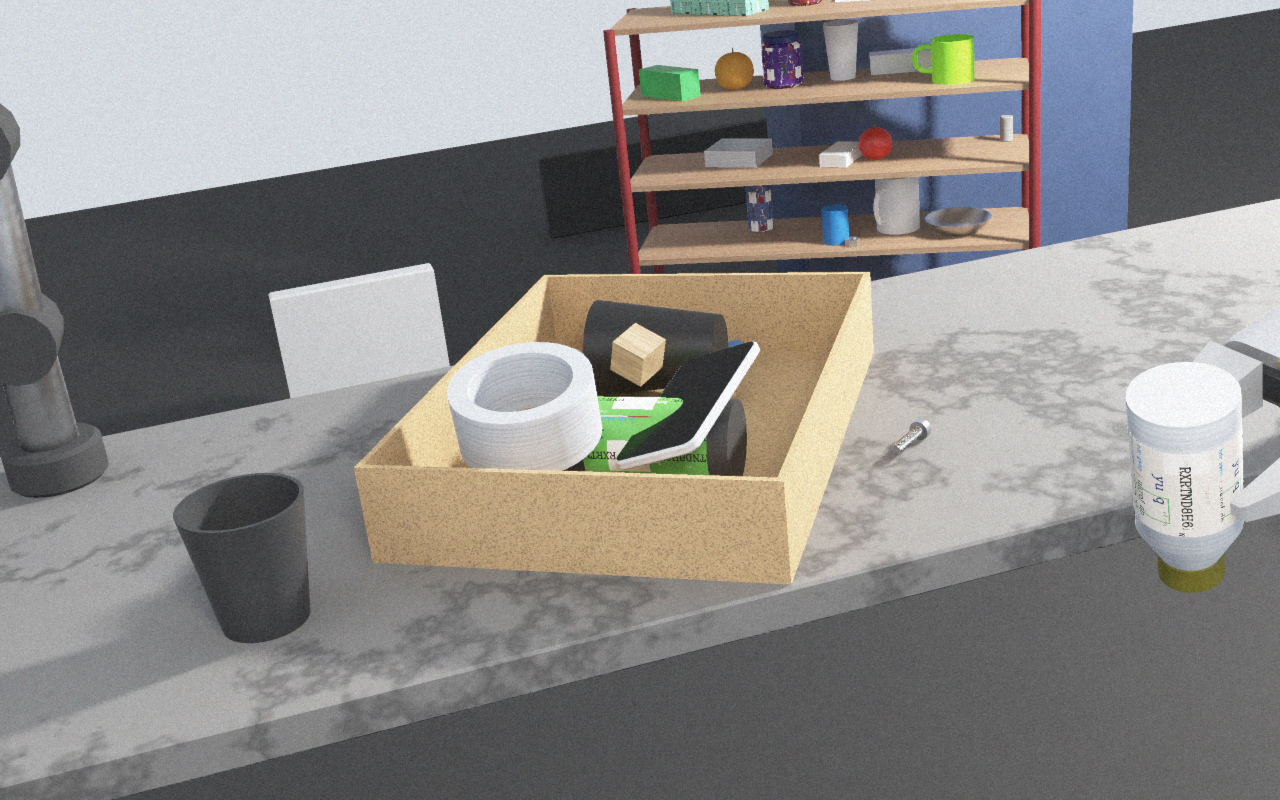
Operator: What's the depth of the cup near 250,558 in this frame? Use meters.
Robot: It's about 0.93 meters away.
Operator: Check: the spot at pixel 24,390 nearer than 0.7 meters to camera?
Robot: no
Operator: what depth is the spot at pixel 679,292 at
Use meters.
Robot: Somewhere near 1.33 meters.
